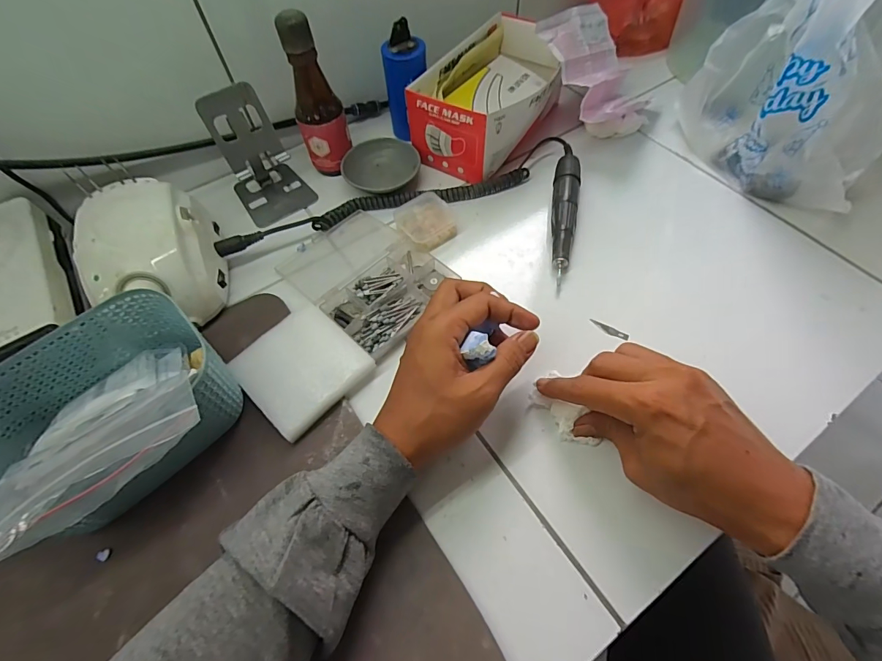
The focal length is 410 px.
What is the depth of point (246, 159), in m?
0.41
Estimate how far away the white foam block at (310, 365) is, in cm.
36.1
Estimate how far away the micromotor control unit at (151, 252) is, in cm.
39.0
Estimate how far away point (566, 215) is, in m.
0.43
